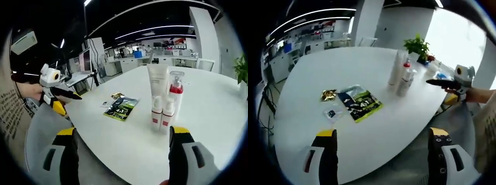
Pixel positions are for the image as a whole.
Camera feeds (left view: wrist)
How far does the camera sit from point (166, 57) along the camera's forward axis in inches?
77.81

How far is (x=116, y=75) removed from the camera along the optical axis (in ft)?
12.160

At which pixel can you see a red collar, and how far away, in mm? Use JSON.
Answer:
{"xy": [176, 89], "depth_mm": 172}

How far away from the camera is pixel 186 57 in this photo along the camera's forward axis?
1738 millimetres

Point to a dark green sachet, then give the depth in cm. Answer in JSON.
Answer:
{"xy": [121, 107], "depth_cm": 37.3}

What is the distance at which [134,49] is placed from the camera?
505.7cm

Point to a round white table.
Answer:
(217, 100)

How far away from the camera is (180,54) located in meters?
2.108

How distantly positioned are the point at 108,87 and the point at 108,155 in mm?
521

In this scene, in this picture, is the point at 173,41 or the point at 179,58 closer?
the point at 179,58

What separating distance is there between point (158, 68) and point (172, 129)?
15.6cm

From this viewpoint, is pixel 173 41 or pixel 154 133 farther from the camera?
pixel 173 41

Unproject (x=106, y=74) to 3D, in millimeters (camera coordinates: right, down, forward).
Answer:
(-809, -872, 3950)

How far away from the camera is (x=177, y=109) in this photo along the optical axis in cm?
18.9

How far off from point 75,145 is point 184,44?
18.704 feet

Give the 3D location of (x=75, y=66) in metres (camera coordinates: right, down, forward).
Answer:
(-2.799, -1.519, 3.997)

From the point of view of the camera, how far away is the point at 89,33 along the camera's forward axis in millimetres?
3166

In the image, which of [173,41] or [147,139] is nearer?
[147,139]

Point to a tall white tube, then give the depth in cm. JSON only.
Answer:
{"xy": [158, 83], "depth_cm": 20.5}

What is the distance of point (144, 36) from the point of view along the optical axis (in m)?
4.390

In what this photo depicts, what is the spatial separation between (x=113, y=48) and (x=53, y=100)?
5.768 meters
